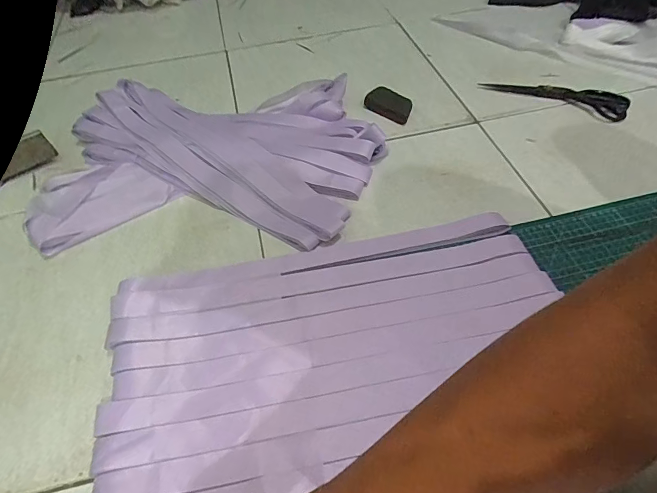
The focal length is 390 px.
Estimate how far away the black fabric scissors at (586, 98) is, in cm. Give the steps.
Edge pixels: (478, 83), (623, 120)
Real size parallel to the image plane ≈ 26.5 cm
Size in pixels = sqrt((623 - 478)^2 + (120 - 83)^2) = 150 px
Distance = focal length * real size / size in pixels = 390 * 26.5 / 150 = 68.9 cm
